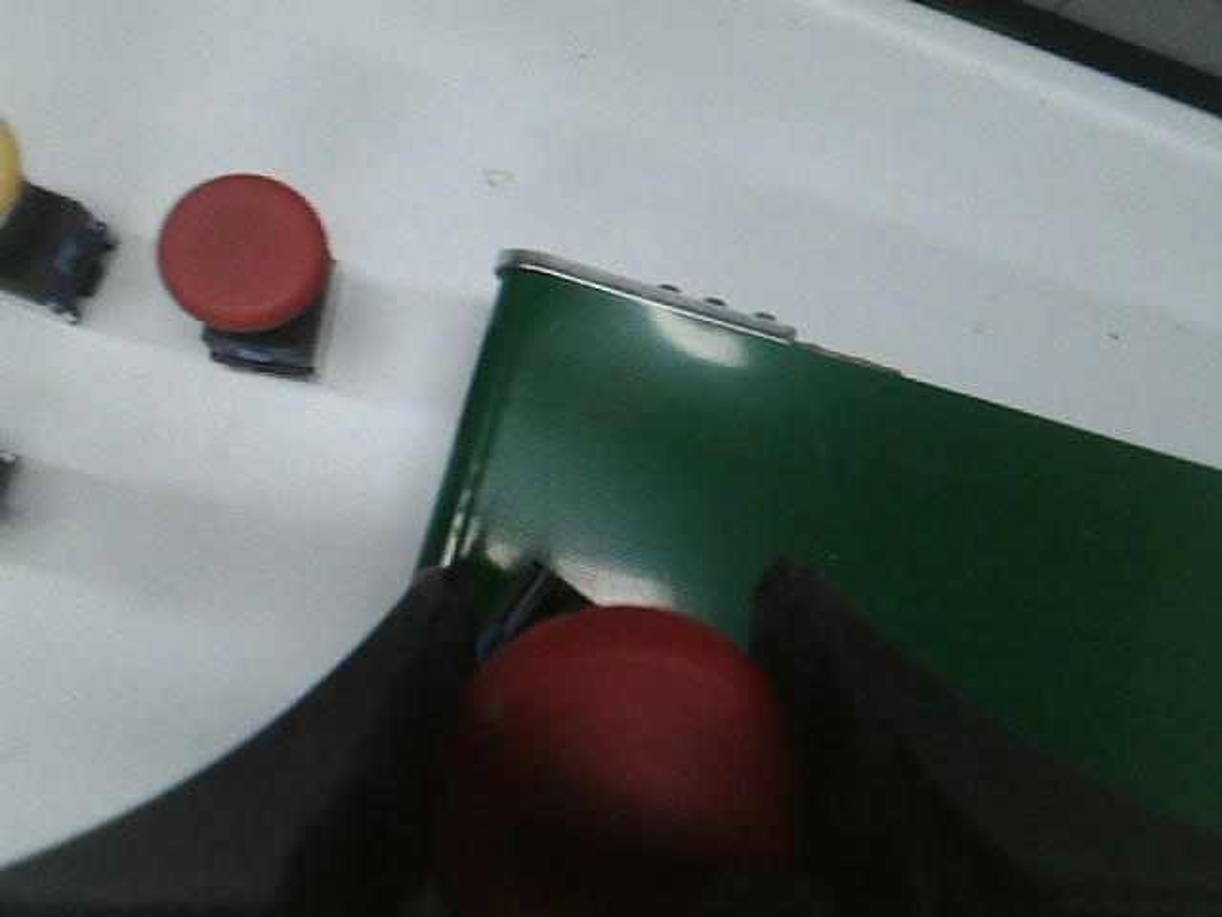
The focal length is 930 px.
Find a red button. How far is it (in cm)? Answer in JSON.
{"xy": [243, 258], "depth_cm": 22.3}
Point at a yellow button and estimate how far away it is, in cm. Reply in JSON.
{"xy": [10, 153], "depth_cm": 21.8}
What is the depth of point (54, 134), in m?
0.290
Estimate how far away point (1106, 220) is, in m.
0.359
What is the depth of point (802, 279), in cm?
33.1
